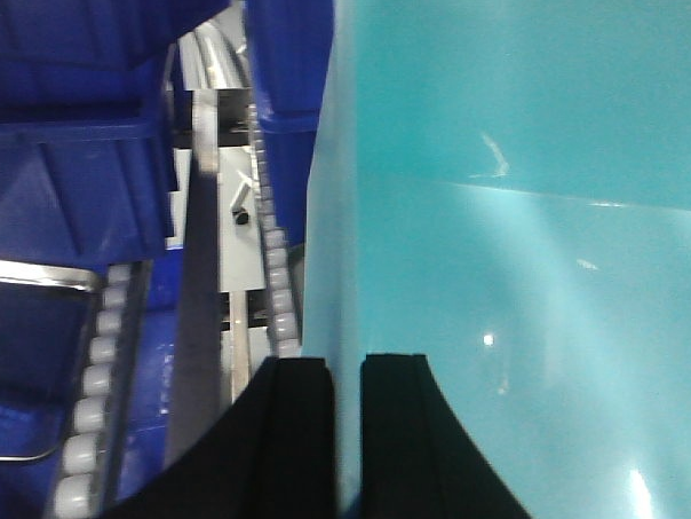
Say which is nearer to the lens: the spot at pixel 445,459 or the spot at pixel 515,47.
Answer: the spot at pixel 445,459
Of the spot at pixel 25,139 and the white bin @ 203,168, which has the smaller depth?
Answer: The camera can't see the white bin from here.
Depth ordering question: the spot at pixel 438,159 in front of the spot at pixel 362,409 relative to the camera? True or false?
Answer: false
Find the light-blue bin. Give the pixel, then the depth in centimeters.
Answer: 519,209, 24.3 centimetres
